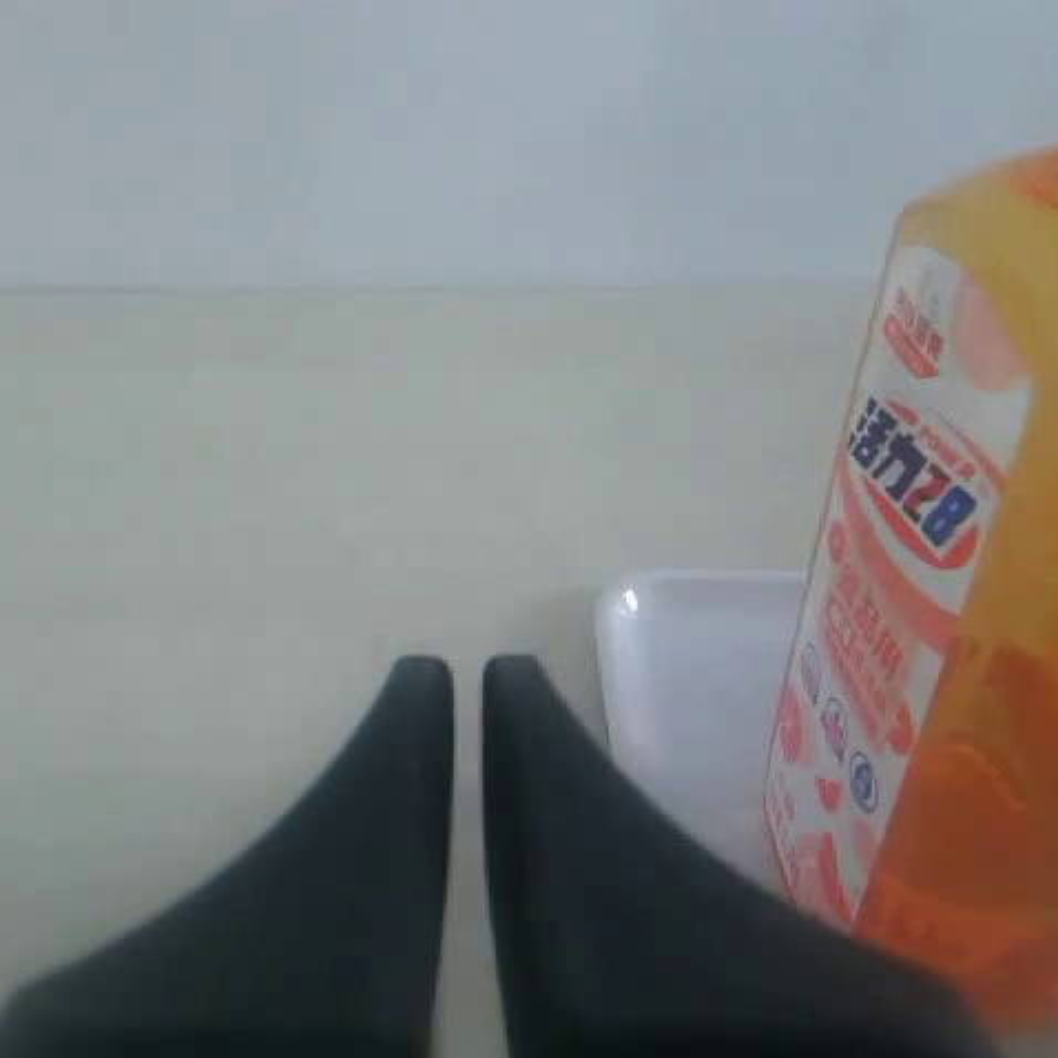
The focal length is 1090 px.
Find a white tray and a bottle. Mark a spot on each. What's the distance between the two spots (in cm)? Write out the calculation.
White tray: at (691, 642), depth: about 39.2 cm
Bottle: at (977, 795), depth: about 21.9 cm
Gap in the image plane: about 2.3 cm
Depth gap = 39.2 - 21.9 = 17.3 cm
Total distance = sqrt(gap in the image plane^2 + depth gap^2) = sqrt(2.3^2 + 17.3^2) = 17.5 cm
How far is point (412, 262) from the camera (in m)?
0.625
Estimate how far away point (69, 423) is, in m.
0.501
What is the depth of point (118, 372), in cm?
54.5
